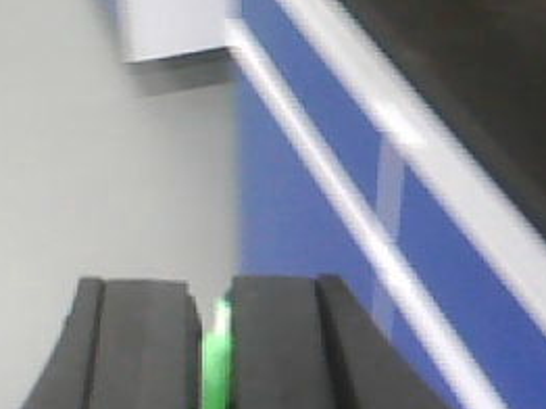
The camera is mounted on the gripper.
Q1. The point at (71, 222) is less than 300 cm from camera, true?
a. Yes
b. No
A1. a

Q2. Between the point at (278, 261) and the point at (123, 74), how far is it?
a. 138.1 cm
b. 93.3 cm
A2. b

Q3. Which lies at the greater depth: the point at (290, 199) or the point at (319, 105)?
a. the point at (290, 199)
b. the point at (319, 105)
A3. a

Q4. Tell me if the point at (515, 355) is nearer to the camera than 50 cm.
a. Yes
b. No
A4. b

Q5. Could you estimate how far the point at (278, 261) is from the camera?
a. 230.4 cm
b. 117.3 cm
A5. b

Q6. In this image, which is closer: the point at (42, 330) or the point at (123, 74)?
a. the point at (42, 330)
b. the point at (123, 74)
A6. a

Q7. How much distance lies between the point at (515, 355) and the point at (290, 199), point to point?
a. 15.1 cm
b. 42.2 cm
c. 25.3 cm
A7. b

